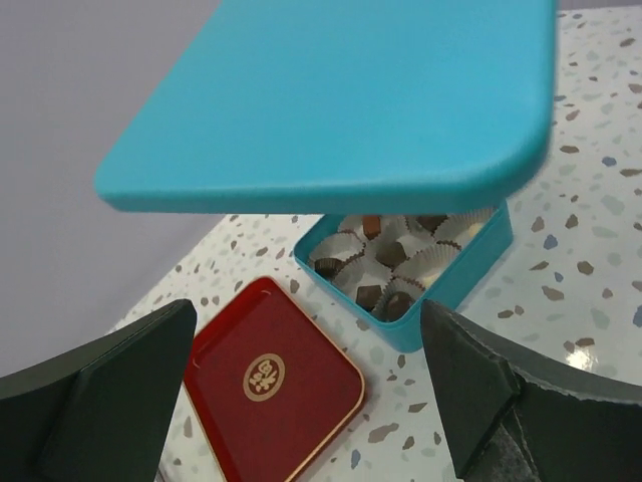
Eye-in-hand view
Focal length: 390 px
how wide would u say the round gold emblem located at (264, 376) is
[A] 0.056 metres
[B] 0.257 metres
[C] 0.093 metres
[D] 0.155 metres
[A]
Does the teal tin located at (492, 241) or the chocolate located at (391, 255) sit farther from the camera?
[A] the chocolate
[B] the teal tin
[A]
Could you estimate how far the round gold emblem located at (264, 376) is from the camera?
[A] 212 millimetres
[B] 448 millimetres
[B]
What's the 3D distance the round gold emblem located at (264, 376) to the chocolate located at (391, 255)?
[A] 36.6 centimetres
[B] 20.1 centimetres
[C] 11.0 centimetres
[B]
